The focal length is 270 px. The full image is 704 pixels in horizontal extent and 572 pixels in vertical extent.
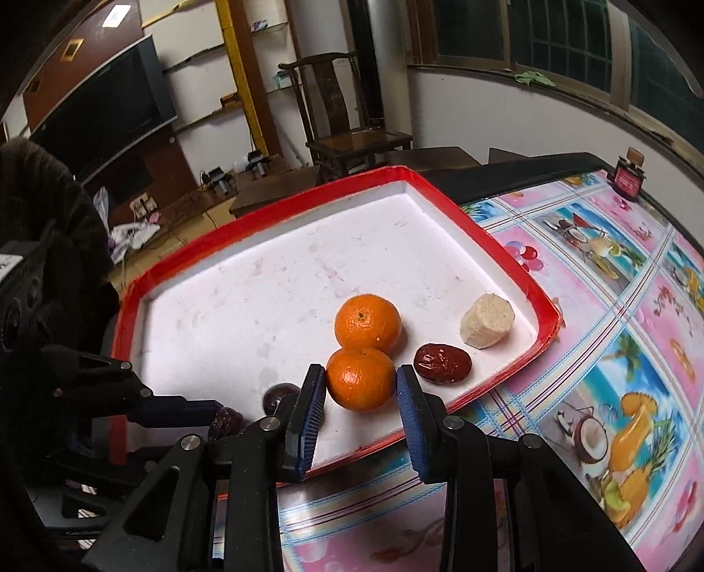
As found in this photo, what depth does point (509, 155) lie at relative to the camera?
3.318 feet

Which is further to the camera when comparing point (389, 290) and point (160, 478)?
point (389, 290)

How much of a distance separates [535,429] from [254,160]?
1773 mm

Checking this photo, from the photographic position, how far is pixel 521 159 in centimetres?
33.3

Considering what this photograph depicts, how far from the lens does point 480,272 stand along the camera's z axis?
0.188 m

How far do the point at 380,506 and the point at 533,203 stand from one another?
326mm

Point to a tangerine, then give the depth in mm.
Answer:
(361, 379), 112 mm

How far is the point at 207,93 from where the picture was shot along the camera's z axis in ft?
3.778

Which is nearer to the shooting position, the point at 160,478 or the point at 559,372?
the point at 160,478

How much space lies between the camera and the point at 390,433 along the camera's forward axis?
0.429ft

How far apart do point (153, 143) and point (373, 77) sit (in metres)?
1.483

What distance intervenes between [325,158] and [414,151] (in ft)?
1.524

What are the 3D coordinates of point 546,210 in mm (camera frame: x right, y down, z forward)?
(215, -107, 244)

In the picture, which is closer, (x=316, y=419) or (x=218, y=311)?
(x=316, y=419)

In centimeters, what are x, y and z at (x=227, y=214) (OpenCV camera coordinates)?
(-76.0, -51.2, 137.3)

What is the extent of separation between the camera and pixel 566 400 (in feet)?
0.411

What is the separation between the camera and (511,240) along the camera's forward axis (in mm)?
219

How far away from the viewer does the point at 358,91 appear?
4.205ft
